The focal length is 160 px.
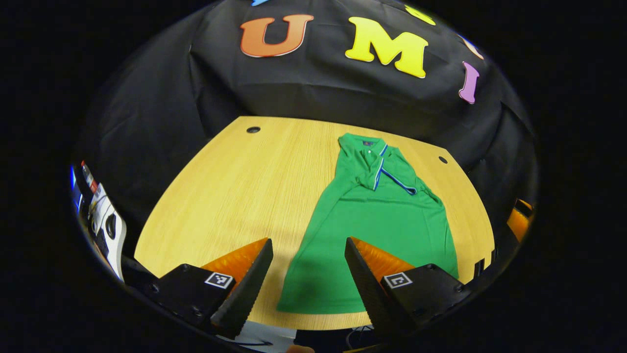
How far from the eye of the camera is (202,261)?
18.2 centimetres

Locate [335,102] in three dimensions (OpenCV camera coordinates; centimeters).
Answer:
(9.4, -35.1, 55.6)

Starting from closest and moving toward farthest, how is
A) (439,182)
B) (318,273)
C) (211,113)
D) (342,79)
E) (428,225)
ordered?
1. (318,273)
2. (428,225)
3. (439,182)
4. (342,79)
5. (211,113)

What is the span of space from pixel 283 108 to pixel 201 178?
0.459 metres

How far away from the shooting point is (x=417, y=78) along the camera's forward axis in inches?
15.89

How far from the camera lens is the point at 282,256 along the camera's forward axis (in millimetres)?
217

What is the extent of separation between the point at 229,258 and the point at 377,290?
4.20 inches

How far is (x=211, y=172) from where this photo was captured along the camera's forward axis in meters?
0.346

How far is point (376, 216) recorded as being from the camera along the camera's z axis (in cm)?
28.4

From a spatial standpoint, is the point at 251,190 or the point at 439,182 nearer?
the point at 251,190

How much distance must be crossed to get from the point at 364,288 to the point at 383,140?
0.552m

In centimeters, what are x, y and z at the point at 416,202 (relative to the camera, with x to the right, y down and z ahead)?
(25.2, 6.3, 31.4)

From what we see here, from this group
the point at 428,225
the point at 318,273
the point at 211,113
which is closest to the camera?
the point at 318,273

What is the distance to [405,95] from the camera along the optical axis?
0.478 metres

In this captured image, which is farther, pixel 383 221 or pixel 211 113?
pixel 211 113

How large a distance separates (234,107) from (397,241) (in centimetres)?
81.1

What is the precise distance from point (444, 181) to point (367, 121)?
0.414 m

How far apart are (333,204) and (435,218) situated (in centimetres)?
26.2

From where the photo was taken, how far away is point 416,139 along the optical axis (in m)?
0.623

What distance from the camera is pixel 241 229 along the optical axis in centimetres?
24.6

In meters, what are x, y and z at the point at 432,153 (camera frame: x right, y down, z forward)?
(0.542, -0.133, 0.542)

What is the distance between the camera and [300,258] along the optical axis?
0.216 meters

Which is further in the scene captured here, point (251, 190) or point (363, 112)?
point (363, 112)
